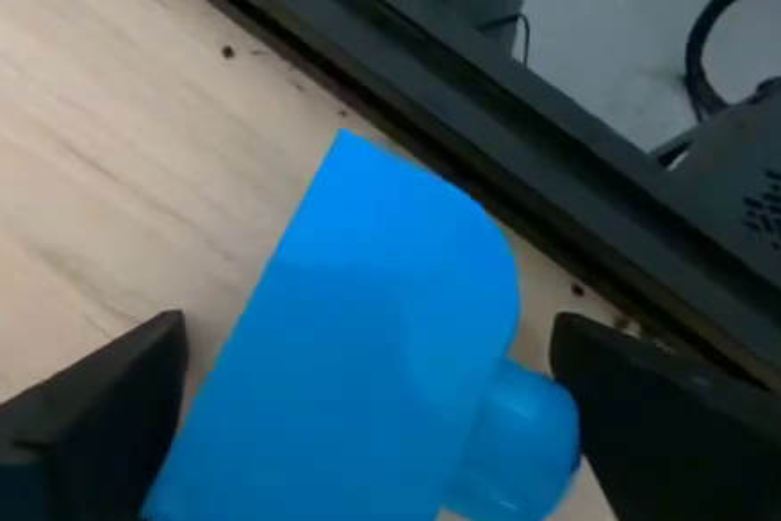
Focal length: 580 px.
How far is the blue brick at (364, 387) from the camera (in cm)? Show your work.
Real size ≈ 4.9 cm
Endpoints: (239, 320), (564, 496)
Size in pixels = sqrt((564 - 239)^2 + (496 - 320)^2) = 370 px
Distance = focal length * real size / size in pixels = 580 * 4.9 / 370 = 7.7 cm
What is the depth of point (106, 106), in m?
0.109
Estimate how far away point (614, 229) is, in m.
0.097
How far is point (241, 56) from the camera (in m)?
0.112
